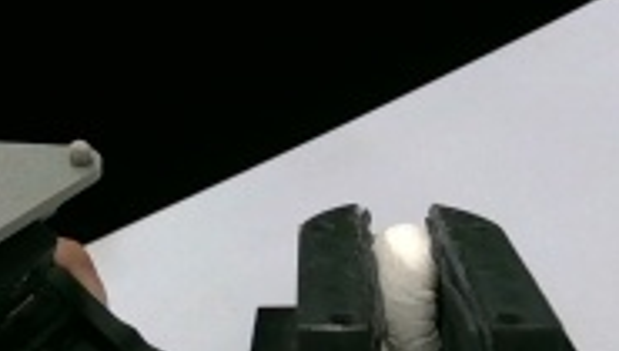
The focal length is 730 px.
If you measured straight from the spot at pixel (x=172, y=222) to the spot at pixel (x=610, y=168) with a ruler, what would you get (inches)? Format: JSON
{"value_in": 11.1}
I wonder if the spot at pixel (x=610, y=168) is further away from the camera than the spot at pixel (x=486, y=81). Format: JSON
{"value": false}
Not the pixel distance, the real one: how far is the spot at pixel (x=356, y=132) from the spot at pixel (x=249, y=225) (inches)? Format: JSON
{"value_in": 4.4}
What's the camera's distance to the spot at pixel (x=356, y=132) (inches)? Format: JSON
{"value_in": 20.5}
Let me know the depth of the spot at pixel (x=613, y=58). Report lengths in inches. Format: JSON
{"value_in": 19.2}
Give me the depth of the spot at pixel (x=172, y=222). Report lengths in inches. Format: JSON
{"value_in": 19.7}
what is distance of the spot at pixel (x=249, y=225) to the camera
Report lengths in inches. Format: JSON
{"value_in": 18.2}
